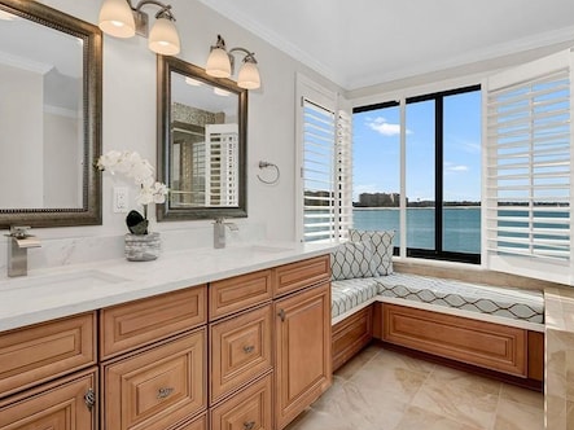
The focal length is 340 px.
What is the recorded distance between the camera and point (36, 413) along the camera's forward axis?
823 mm

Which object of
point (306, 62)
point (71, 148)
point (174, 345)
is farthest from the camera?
point (306, 62)

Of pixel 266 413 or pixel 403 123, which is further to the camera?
pixel 403 123

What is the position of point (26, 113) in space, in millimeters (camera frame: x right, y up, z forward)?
(-1020, 399, 1292)

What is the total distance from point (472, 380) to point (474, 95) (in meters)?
2.37

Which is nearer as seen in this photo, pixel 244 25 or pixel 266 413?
pixel 266 413

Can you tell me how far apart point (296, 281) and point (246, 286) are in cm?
37

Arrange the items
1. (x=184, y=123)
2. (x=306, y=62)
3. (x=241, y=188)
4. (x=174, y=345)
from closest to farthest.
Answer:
(x=174, y=345) < (x=184, y=123) < (x=241, y=188) < (x=306, y=62)

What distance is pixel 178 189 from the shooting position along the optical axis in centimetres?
184

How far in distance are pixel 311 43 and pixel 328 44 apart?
14cm

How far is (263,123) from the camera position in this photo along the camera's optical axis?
242 centimetres

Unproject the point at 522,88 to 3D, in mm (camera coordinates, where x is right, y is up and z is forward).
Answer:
(1793, 962, 2593)

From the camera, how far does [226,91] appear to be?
2112 millimetres

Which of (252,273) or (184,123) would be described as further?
(184,123)

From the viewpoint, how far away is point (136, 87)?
164 centimetres

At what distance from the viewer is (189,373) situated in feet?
3.96

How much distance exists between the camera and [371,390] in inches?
89.4

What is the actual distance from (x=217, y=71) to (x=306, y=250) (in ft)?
3.68

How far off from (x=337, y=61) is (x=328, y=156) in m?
0.85

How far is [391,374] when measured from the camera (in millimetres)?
2493

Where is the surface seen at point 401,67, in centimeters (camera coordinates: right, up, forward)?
(108, 139, 320)

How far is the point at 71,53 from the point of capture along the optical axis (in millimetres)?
1414

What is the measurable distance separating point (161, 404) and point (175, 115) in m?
1.38
